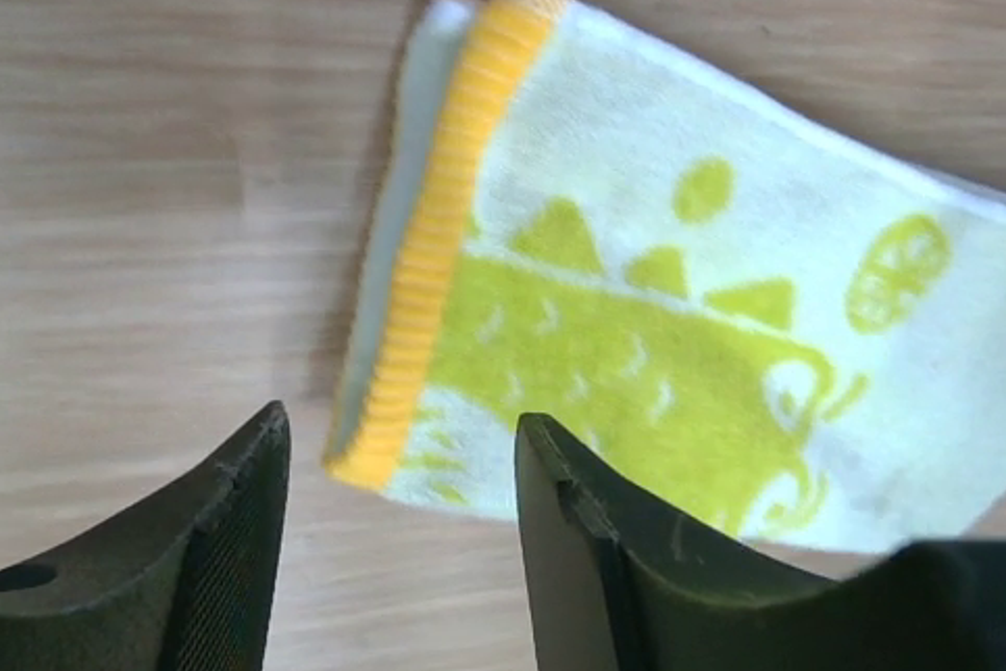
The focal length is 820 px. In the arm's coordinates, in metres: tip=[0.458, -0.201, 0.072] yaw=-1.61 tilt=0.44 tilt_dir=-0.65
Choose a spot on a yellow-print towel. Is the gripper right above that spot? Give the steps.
Yellow-print towel: at (825, 340)
Going straight down, the gripper lands at: (353, 298)
Gap right in the picture ≈ 0.130 m
Gap up in the picture ≈ -0.025 m
Picture right, in the arm's axes = (cos(yaw), sin(yaw)) = (cos(-1.61), sin(-1.61)) = (-0.039, -0.999)
Picture up, in the arm's axes = (-sin(yaw), cos(yaw)) = (0.999, -0.039)
Move = gap right × picture right + gap up × picture up = 0.130 × (-0.039, -0.999) + (-0.025) × (0.999, -0.039) = (-0.030, -0.129) m
Target = tip + move = (0.458, -0.201) + (-0.030, -0.129) = (0.428, -0.330) m
Length of the move = √((-0.030)² + (-0.129)²) = 0.132 m
Lined up (within 0.02 m)? 0.132 ≥ 0.02, so no
